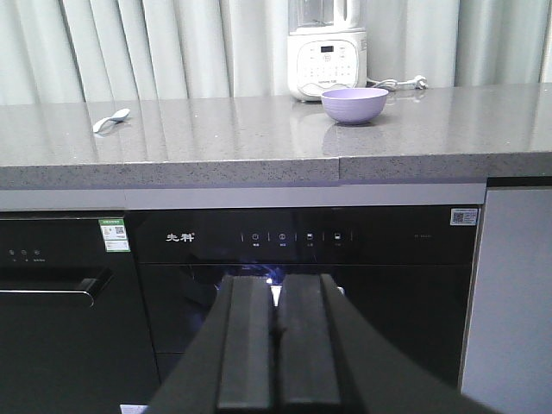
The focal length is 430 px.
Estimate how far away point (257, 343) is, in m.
0.086
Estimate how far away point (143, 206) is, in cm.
74.6
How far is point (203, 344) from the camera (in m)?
0.086
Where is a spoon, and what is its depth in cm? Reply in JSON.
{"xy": [122, 114], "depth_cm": 102.3}
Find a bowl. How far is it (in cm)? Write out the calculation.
Position in the image: (354, 105)
Endpoints: (323, 106), (383, 106)
Size in the image = 383 - 323 = 60 px
Physical size ≈ 11.5 cm
Distance from the camera = focal length · physical size / size in the image = 430 · 11.5 / 60 = 82.4 cm
